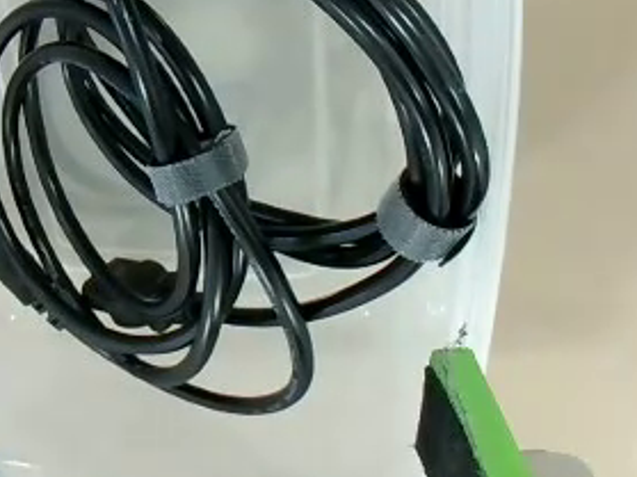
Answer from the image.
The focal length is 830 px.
Input: Please report the distance between the lens and the spot at (407, 416). Measure in cm.
Output: 37.0 cm
Input: Please report the distance between the lens and the spot at (304, 10). Measure in cm.
Output: 27.0 cm
Input: Please report the distance between the lens and the spot at (81, 149). Measure in cm.
Output: 29.8 cm
Input: Please report the distance between the lens and the spot at (42, 327). Measure in cm.
Output: 34.3 cm
Input: Please report the distance between the lens and the spot at (619, 58). Measure in cm.
Output: 27.8 cm
Input: Please report the distance between the lens and the spot at (355, 213). Measure in cm.
Output: 31.1 cm
